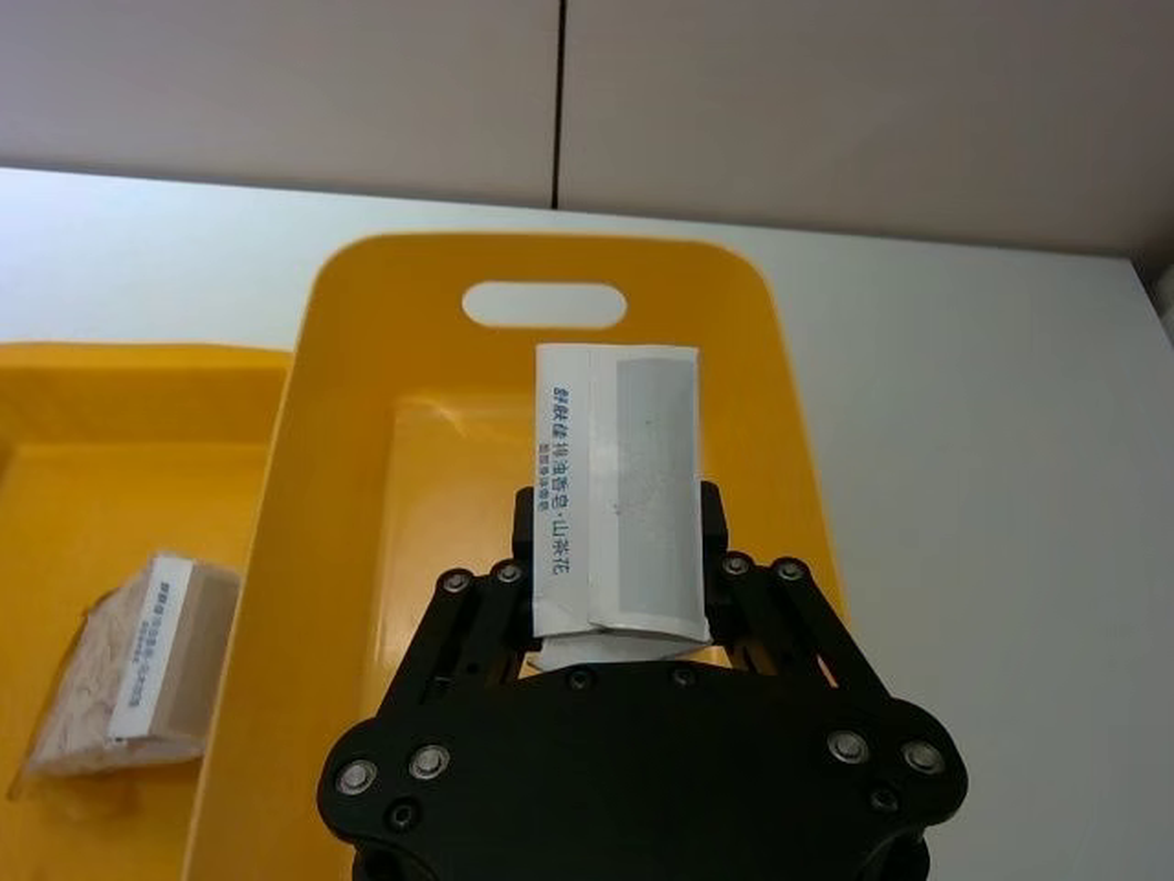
How long would the small cream cardboard carton be if I held it up to a ruler?
Answer:
Physically, the small cream cardboard carton is about 6.1 cm in length.
What gripper opening do I need for the small cream cardboard carton?
Answer:
A gripper closing on the small cream cardboard carton needs an opening of about 3.5 cm.
Let me know the depth of the small cream cardboard carton.
Answer:
From where the picture was taken, the small cream cardboard carton is about 15.2 cm away.
